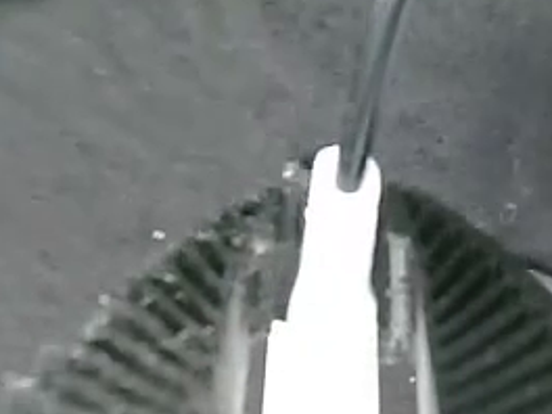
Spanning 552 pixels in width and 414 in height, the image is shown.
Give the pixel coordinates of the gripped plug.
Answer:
[320,335]

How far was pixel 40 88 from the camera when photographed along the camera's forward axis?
0.191 meters

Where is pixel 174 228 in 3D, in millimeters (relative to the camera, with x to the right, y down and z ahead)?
(-21, 4, 208)

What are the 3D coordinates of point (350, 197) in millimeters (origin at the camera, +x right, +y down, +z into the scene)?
(10, -1, 132)

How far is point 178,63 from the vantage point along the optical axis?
0.596 feet

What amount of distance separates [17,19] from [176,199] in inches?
1.88

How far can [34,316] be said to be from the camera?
23.1 cm

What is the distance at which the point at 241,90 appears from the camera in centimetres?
18.3

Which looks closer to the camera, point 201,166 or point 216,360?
point 216,360

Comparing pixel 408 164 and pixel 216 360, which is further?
pixel 408 164

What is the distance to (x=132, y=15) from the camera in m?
0.177

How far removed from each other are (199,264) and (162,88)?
0.077 m

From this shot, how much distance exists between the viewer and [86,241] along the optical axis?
0.702 feet

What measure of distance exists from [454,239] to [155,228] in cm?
9.9

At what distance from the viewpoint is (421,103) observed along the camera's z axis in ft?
0.580

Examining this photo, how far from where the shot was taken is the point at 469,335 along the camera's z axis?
10.4cm

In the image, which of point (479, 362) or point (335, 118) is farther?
point (335, 118)
